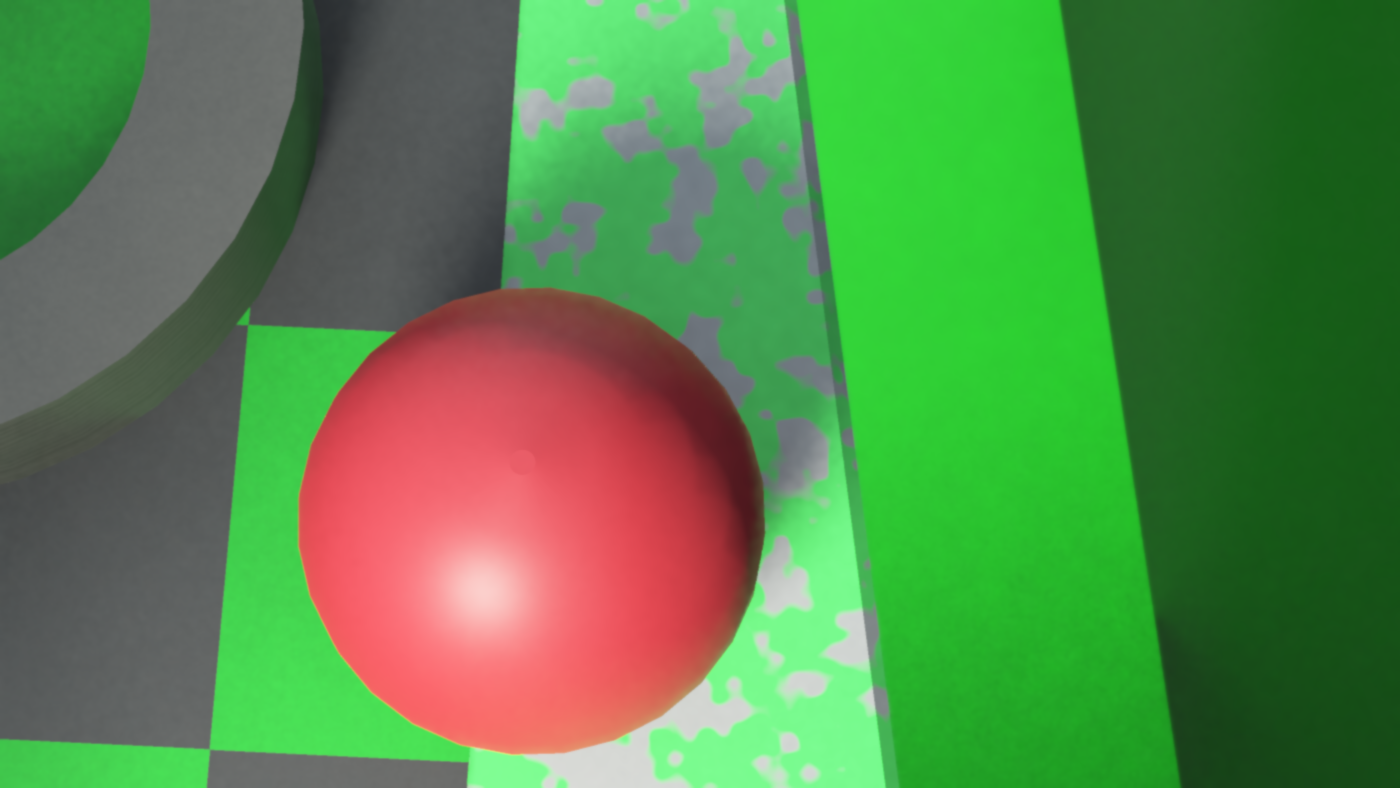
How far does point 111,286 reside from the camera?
389mm

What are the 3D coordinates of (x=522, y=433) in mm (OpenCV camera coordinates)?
(-20, 4, 350)

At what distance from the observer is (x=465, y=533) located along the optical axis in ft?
1.144

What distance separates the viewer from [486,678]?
35.4 cm

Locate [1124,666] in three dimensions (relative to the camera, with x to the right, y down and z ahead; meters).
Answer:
(0.158, 0.102, 1.151)

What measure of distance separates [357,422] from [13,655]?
0.070 meters

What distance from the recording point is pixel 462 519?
0.349 m

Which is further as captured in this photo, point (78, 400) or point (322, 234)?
point (322, 234)

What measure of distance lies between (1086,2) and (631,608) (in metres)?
0.842

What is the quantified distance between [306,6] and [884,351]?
788 mm

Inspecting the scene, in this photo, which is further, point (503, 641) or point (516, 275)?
point (516, 275)

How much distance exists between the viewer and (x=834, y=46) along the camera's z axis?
1217mm

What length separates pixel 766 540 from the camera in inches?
15.97

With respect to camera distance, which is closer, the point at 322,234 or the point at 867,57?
the point at 322,234

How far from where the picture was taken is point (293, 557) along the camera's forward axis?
1.326 feet

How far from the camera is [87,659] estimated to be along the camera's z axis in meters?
0.400

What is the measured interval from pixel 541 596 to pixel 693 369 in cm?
3.6
